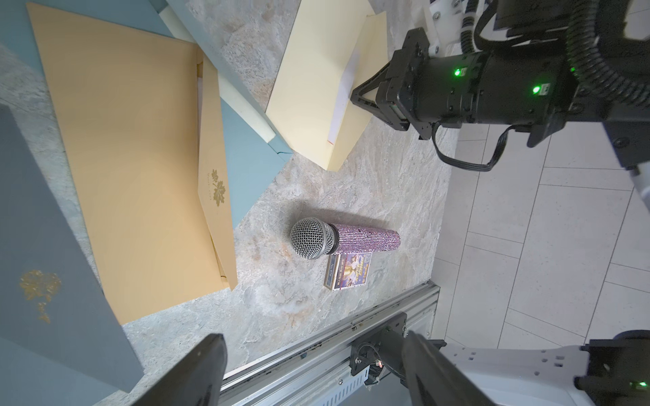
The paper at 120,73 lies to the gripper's left.
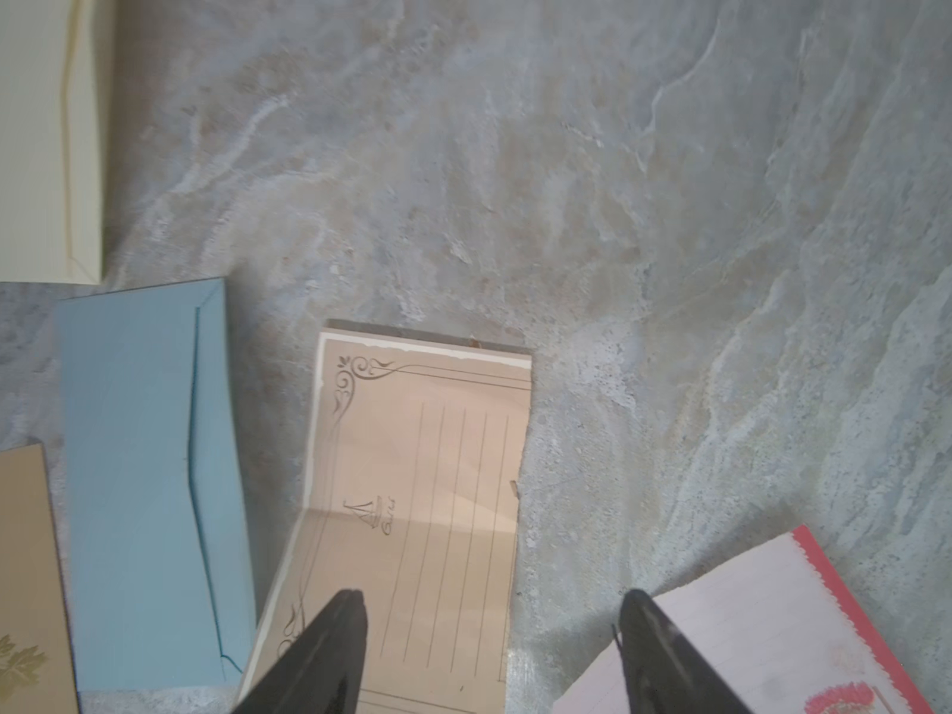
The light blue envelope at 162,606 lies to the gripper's left.
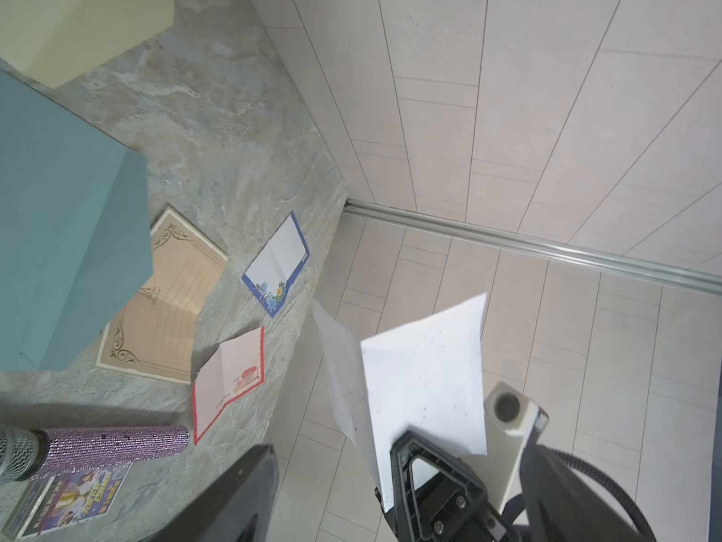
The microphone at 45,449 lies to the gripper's left.
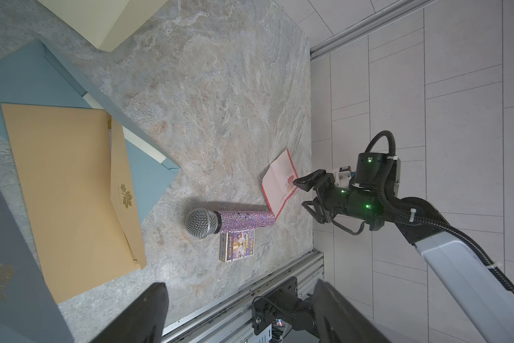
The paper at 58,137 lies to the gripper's left.
